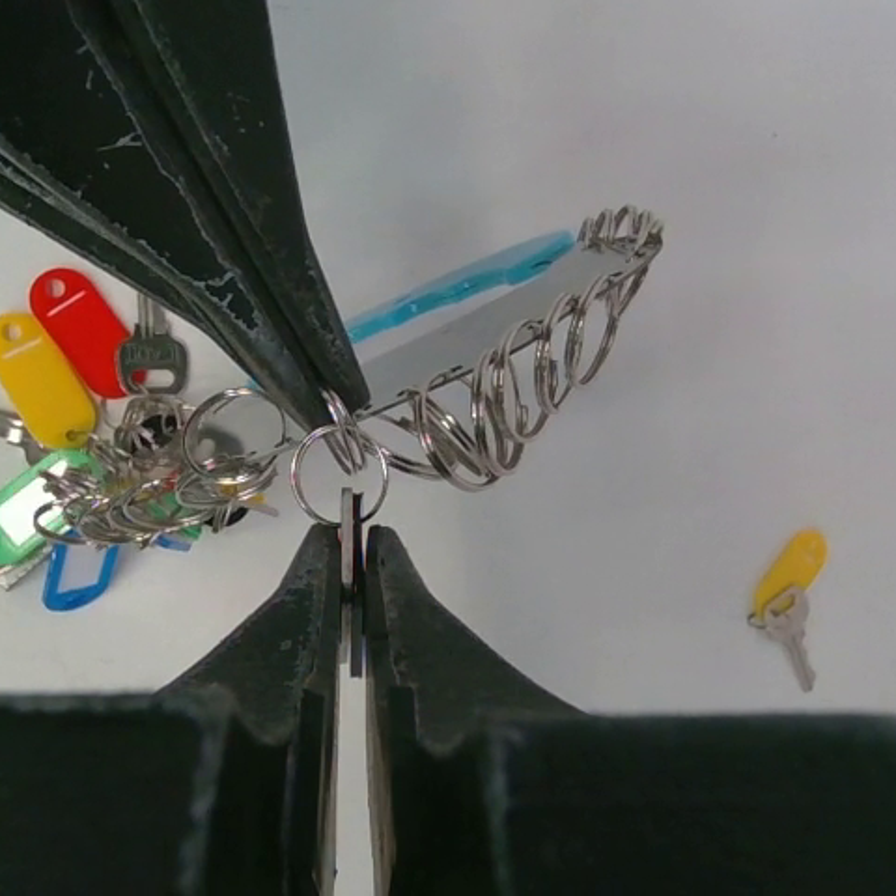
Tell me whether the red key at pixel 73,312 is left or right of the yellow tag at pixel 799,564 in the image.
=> left
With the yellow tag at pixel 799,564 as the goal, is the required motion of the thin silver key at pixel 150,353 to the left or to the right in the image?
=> right
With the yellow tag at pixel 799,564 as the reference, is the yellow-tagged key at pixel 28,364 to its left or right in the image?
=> left
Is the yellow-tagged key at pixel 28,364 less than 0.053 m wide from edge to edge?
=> yes
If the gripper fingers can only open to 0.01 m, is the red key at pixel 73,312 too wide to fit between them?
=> yes
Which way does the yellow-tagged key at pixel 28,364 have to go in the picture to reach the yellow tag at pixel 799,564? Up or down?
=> down
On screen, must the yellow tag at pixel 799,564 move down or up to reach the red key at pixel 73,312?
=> up
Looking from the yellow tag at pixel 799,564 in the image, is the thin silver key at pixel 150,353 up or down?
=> up
